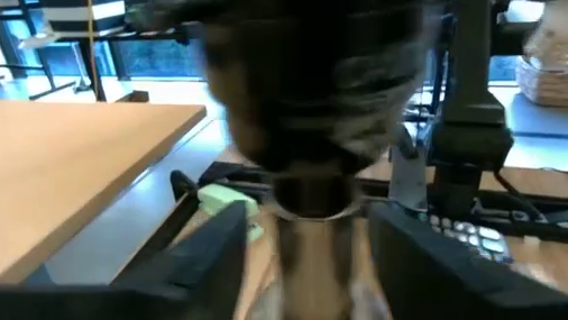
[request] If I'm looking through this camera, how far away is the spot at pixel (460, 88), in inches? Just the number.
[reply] 17.1
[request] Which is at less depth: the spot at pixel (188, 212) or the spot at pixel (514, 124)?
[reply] spot at pixel (188, 212)
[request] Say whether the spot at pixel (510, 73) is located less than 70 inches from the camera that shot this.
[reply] Nope
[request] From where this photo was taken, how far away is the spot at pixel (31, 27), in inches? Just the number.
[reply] 104.0
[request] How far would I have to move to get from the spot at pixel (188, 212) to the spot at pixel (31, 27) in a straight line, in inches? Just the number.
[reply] 116.6
